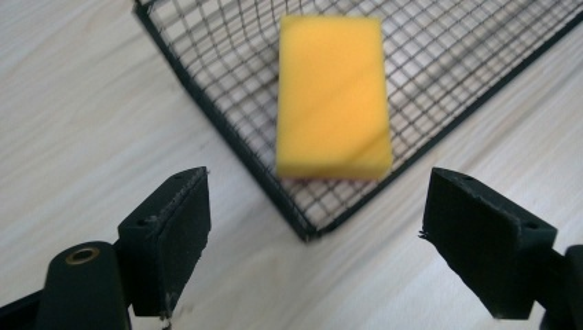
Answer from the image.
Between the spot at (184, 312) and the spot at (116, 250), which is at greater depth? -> The spot at (184, 312)
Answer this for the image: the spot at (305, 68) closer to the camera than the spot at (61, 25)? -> Yes
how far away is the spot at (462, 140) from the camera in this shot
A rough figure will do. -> 21cm
